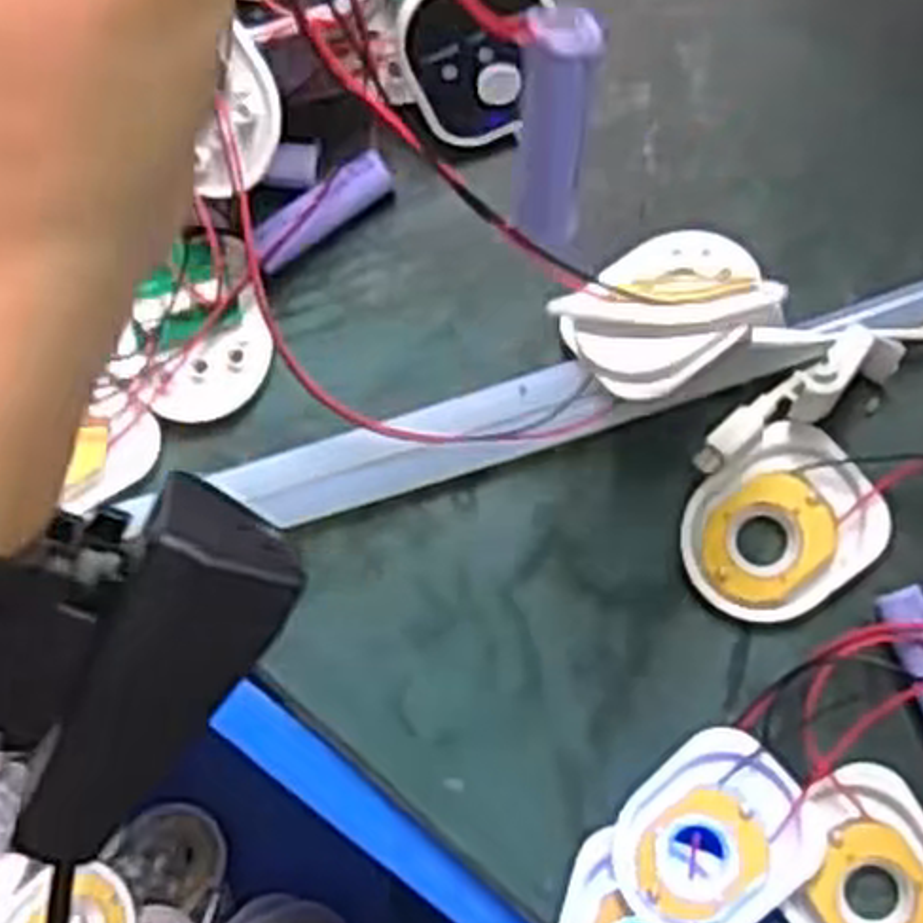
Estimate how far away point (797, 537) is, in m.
0.419
